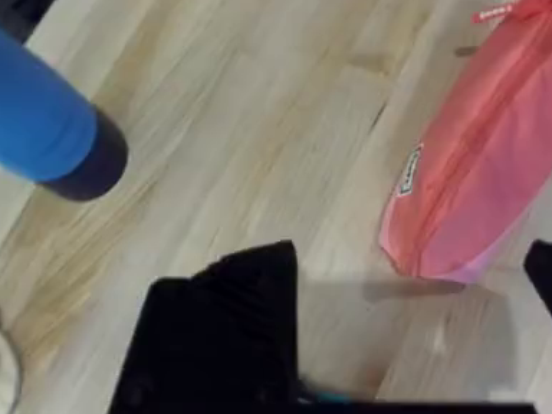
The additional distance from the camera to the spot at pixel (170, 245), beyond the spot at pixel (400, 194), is 6.0 cm.
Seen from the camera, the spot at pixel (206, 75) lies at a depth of 45.4 cm.
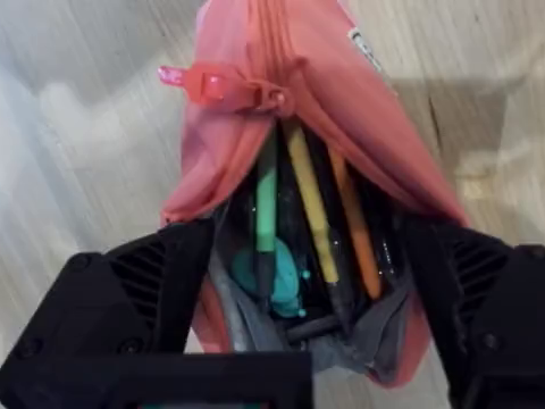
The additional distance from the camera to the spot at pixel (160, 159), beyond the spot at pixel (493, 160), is 4.4 cm.
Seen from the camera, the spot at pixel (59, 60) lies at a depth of 26.9 cm.
